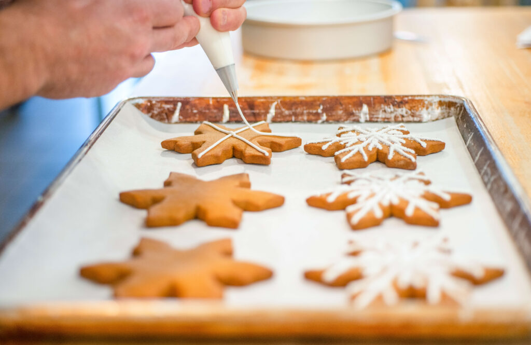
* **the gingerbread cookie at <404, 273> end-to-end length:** 11.0 cm
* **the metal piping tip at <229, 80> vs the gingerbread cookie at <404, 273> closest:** the gingerbread cookie
